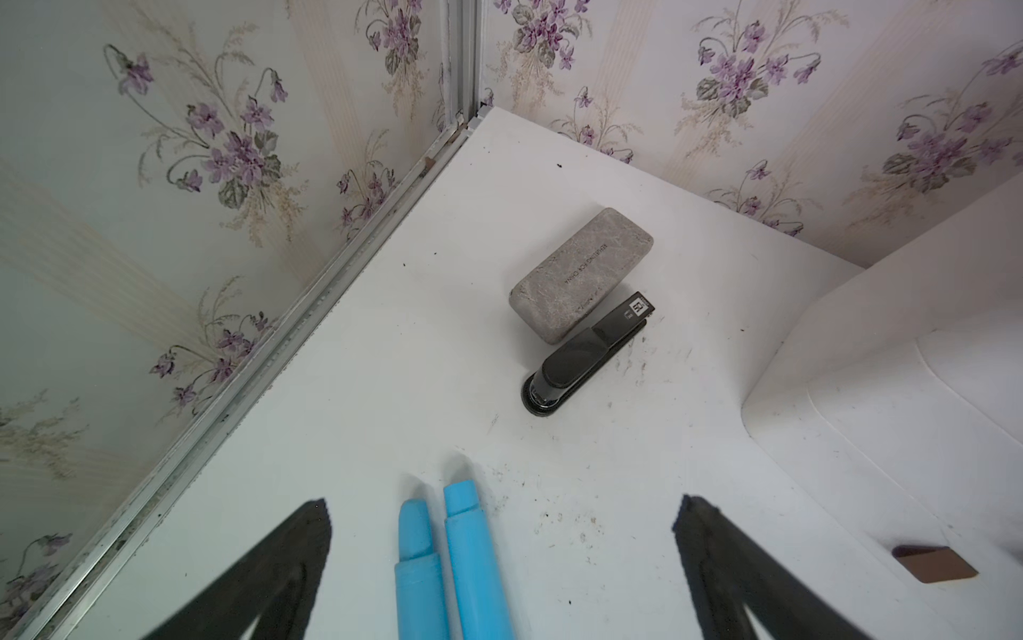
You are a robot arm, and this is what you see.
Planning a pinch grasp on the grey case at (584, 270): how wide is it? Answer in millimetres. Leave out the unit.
65
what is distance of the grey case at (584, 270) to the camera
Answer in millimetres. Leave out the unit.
356
